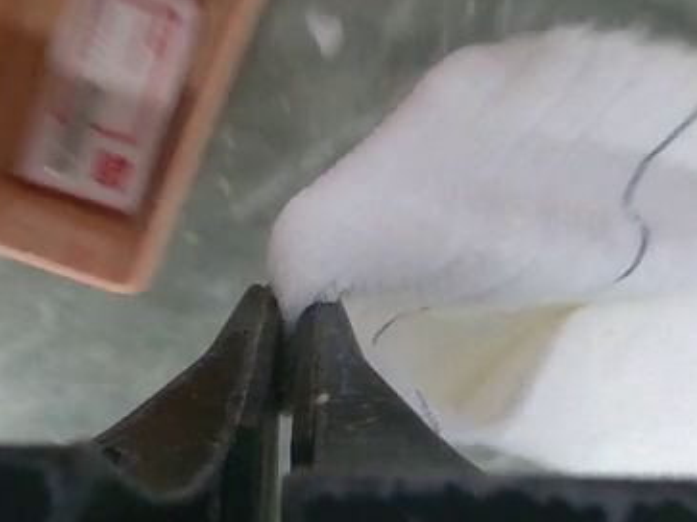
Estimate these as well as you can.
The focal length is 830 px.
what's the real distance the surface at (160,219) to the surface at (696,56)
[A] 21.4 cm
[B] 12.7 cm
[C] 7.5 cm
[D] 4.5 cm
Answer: [A]
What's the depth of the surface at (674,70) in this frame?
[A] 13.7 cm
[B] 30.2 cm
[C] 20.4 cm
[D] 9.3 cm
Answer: [B]
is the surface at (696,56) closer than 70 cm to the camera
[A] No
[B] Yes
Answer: [B]
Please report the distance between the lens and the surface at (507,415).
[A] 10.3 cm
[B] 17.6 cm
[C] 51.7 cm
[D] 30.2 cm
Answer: [D]
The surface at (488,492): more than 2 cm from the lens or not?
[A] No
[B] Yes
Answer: [B]
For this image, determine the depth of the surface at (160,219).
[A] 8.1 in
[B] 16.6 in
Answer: [A]
